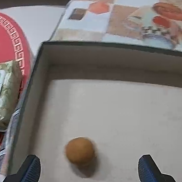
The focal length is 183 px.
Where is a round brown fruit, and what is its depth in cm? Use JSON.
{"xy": [80, 151], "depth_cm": 14.1}
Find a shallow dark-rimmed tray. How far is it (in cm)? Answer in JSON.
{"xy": [126, 49], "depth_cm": 16.5}
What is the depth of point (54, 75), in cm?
19.2
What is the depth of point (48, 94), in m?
0.185
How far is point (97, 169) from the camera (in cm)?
15.5
